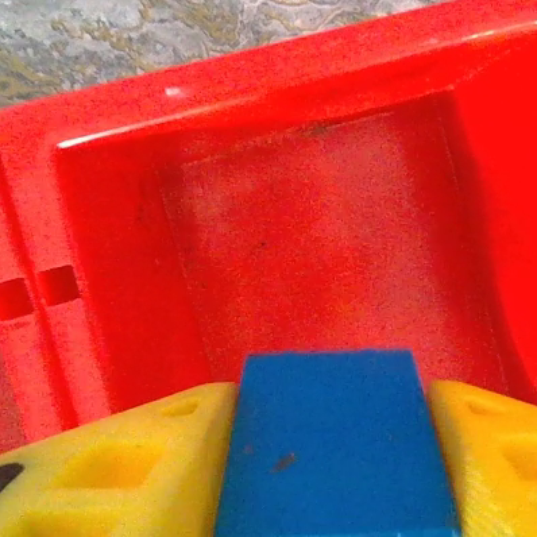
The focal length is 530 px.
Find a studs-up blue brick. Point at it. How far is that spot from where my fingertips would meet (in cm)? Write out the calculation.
Where the fingertips would meet: at (329, 413), depth ≈ 9.3 cm
Studs-up blue brick: at (335, 455), depth ≈ 7.3 cm
Forward = object depth − fingertip depth = 7.3 − 9.3 = -2.0 cm
Right of the fingertips ≈ 0.0 cm
Down from the fingertips ≈ -0.2 cm
Total distance = √(forward² + right² + down²) = √((-2.0)² + 0.0² + (-0.2)²) = 2.0 cm
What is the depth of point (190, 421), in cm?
7.5
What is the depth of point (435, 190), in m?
0.178
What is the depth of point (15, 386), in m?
0.099
